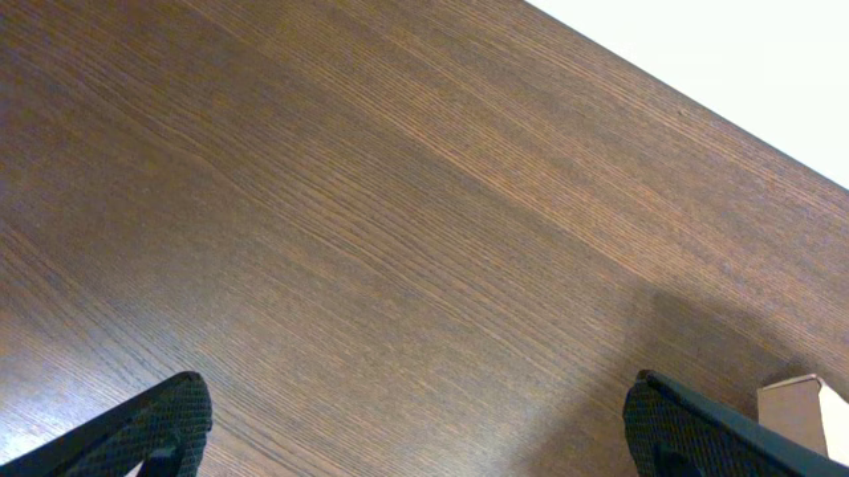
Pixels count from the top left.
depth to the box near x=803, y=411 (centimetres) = 31
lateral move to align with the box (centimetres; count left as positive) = -27
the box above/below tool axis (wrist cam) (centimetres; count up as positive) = -18
